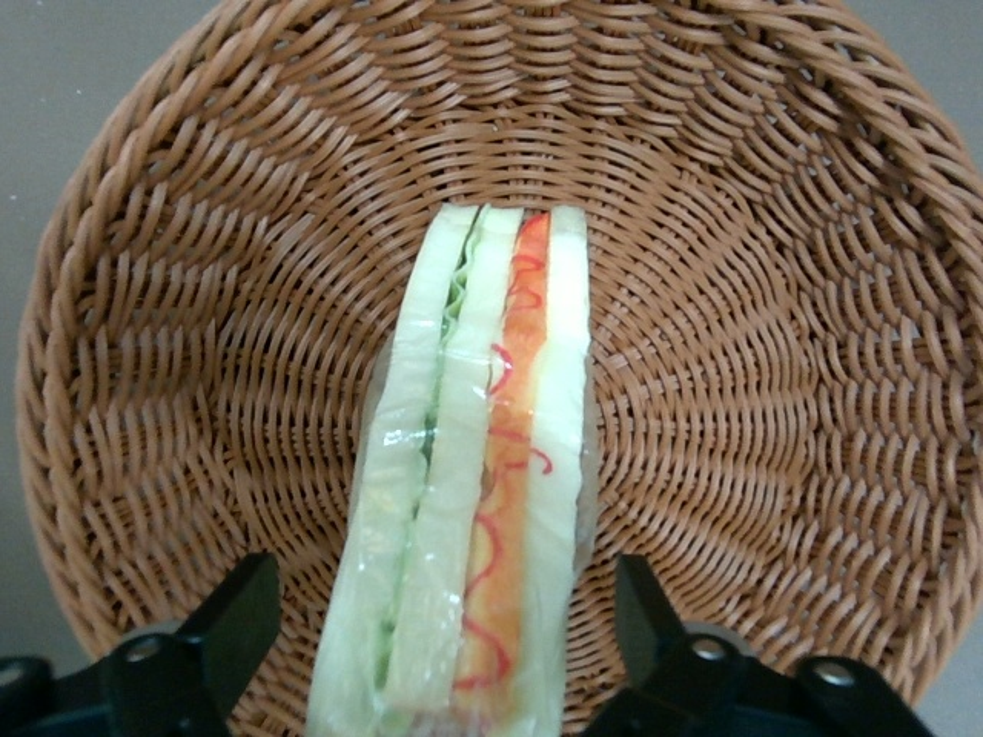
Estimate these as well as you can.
Input: When adding a border on one side to centre the basket near <770, 307>, which side gets the border, left or right?
Output: right
Input: Which way does the basket near <770, 307> travel if it's shoved outward, away from the photo's middle, right or left?
Output: right
